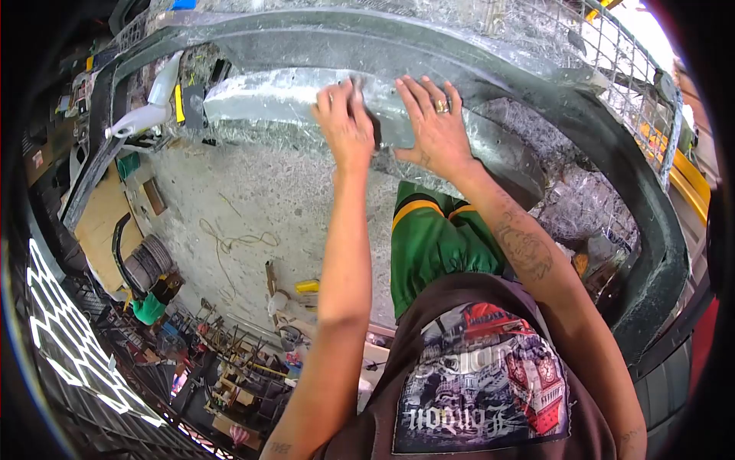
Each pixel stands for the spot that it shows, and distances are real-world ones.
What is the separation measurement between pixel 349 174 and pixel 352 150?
0.115 ft

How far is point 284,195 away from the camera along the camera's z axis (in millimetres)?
1552

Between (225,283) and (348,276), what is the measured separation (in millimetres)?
3156

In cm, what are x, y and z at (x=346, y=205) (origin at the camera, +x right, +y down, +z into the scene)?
(-2.8, -4.8, 33.9)

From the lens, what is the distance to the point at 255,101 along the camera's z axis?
14.80 inches

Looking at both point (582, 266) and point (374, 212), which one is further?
point (374, 212)

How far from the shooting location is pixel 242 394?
3231 mm

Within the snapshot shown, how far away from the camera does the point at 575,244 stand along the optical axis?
16.03 inches

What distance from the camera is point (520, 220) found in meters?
0.268

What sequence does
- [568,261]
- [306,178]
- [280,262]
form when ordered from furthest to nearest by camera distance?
[280,262] → [306,178] → [568,261]

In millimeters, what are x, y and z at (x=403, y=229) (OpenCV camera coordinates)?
(95, -26, 609)

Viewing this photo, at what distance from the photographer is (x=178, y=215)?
218.6cm

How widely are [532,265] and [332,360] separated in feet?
0.906

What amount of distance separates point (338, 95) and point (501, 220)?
28.9 cm

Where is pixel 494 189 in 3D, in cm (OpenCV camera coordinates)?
(18.5, -7.2, 29.8)

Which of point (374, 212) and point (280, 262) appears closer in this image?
point (374, 212)

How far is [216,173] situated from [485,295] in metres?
2.013

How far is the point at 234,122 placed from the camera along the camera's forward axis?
487 mm

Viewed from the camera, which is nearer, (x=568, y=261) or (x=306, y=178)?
(x=568, y=261)

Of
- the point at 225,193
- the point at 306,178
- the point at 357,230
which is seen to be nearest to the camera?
the point at 357,230

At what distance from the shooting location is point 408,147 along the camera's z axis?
0.360m

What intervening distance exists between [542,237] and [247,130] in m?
0.648

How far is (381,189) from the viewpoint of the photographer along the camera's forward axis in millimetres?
1343
